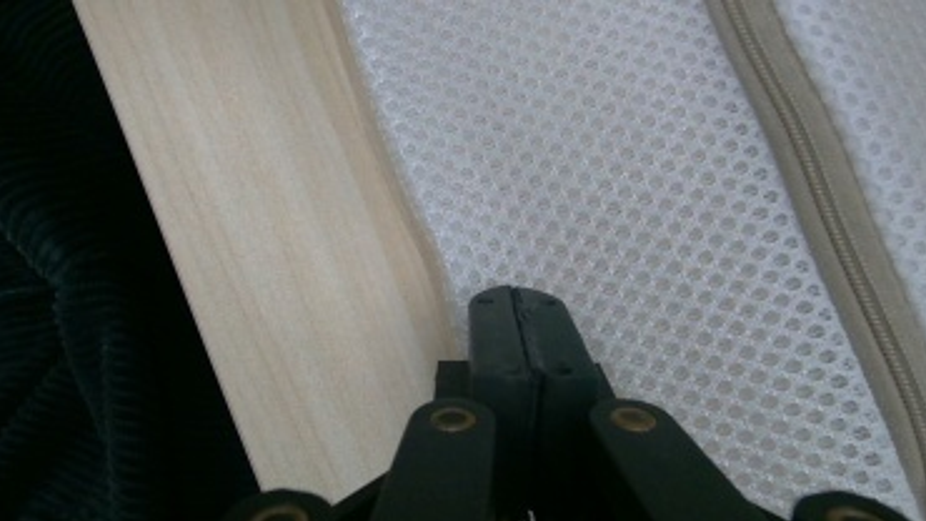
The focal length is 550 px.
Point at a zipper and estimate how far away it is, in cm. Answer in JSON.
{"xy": [834, 239], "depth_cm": 10.9}
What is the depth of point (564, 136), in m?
0.103
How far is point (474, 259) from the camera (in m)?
0.105
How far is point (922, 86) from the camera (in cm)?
11.2
